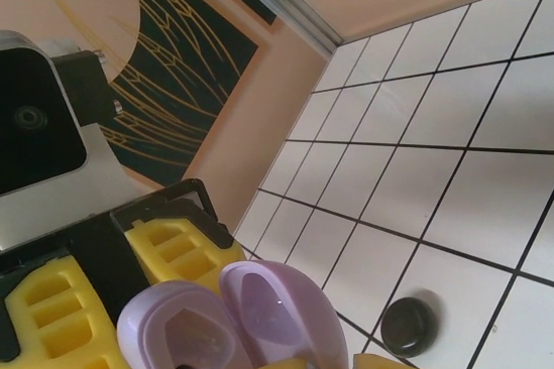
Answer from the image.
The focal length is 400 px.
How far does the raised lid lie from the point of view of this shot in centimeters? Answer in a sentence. From where the picture was taken, the raised lid is about 9.4 centimeters away.
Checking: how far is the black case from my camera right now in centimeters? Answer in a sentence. By my estimate, the black case is 32.1 centimeters from the camera.
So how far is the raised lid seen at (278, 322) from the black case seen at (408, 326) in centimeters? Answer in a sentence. The estimated distance from the black case to the raised lid is 24.7 centimeters.
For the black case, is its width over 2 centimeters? Yes.
